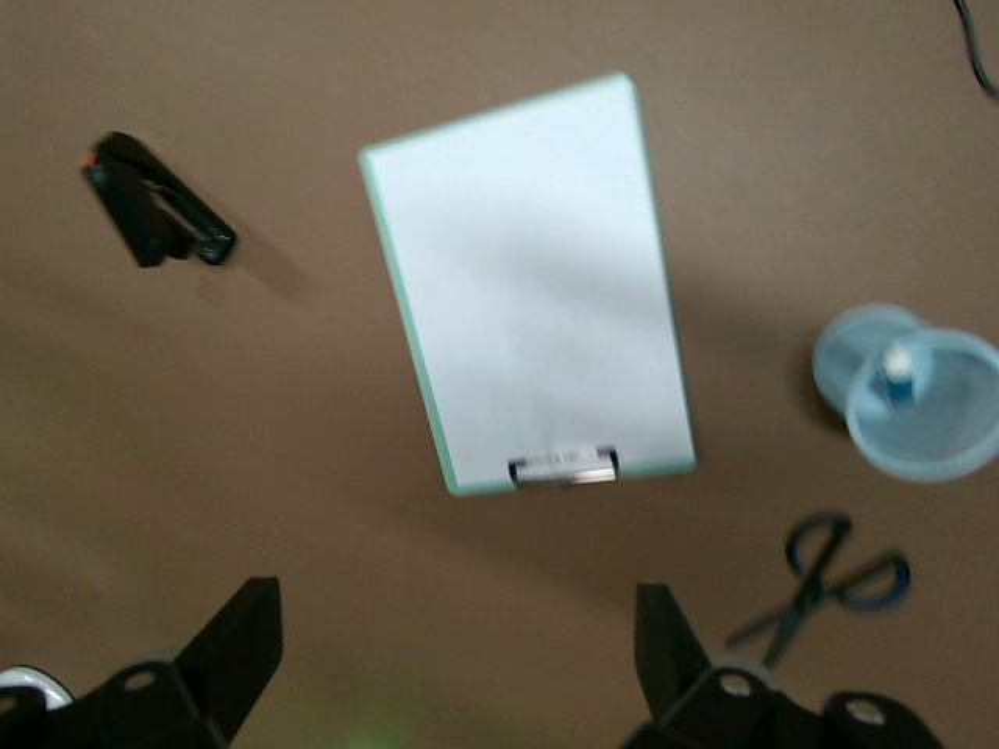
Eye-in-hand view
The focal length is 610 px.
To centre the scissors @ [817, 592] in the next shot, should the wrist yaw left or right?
right
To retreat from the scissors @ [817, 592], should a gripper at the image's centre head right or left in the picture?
left
